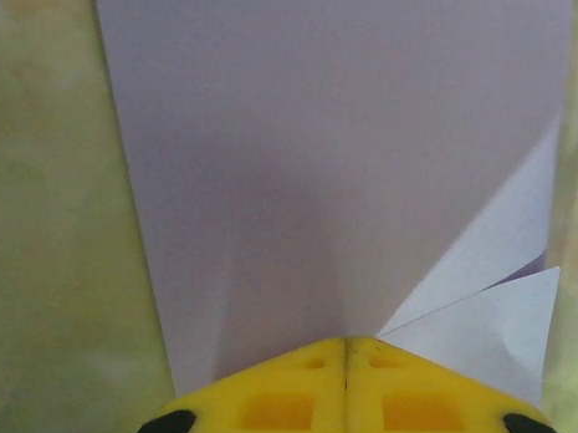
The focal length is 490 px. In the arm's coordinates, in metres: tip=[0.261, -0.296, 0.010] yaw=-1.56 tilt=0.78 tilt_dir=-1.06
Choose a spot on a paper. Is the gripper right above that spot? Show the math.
Paper: pixel (336, 55)
Spot straight below the gripper: (346, 331)
Offset right in the image ≈ -0.004 m
Offset up in the image ≈ 0.052 m
Image right, in the arm's axes = (cos(yaw), sin(yaw)) = (cos(-1.56), sin(-1.56)) = (0.011, -1.000)
Image up, in the arm's axes = (-sin(yaw), cos(yaw)) = (1.000, 0.011)
Move = offset right × image right + offset up × image up = -0.004 × (0.011, -1.000) + 0.052 × (1.000, 0.011) = (0.052, 0.005) m
Goal = tip + move = (0.261, -0.296) + (0.052, 0.005) = (0.313, -0.291) m
Length of the move = √(0.052² + 0.005²) = 0.052 m
Lined up (within 0.02 m)? 0.052 ≥ 0.02, so no
